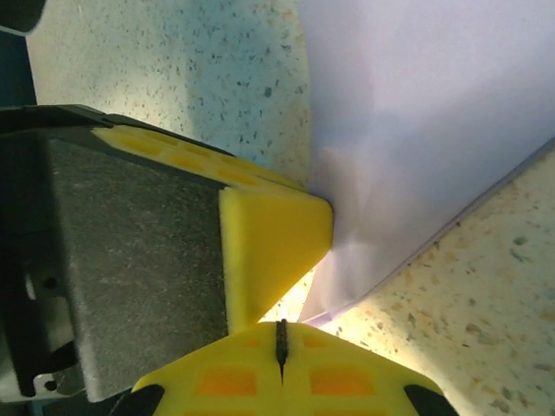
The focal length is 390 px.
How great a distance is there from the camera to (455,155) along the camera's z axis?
3.06 inches

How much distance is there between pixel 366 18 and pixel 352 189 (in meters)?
0.041

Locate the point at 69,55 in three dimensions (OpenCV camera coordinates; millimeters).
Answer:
(-187, -137, 341)

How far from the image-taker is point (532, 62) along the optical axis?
0.211 feet

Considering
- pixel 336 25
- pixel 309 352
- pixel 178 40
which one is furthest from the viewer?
pixel 178 40

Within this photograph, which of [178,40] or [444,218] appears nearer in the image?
[444,218]

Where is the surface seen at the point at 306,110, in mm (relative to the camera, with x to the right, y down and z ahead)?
(8, -28, 110)

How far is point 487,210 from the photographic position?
0.075 metres

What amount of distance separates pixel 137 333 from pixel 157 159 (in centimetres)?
3.8

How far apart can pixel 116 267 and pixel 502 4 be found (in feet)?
0.287

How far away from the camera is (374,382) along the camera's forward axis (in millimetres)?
65

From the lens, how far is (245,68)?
5.13 inches

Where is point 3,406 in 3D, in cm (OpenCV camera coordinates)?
(-22.7, 16.5, 31.9)

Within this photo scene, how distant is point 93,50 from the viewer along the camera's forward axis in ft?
0.903

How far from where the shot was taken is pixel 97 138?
0.265ft

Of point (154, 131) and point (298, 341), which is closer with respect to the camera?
point (298, 341)

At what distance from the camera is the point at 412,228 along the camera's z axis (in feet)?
0.291

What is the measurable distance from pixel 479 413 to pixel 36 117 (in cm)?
12.5

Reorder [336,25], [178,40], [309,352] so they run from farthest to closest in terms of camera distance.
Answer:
[178,40] → [336,25] → [309,352]

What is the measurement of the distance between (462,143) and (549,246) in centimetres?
2.4

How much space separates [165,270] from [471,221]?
6.3cm

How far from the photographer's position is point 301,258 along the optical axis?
0.322 ft
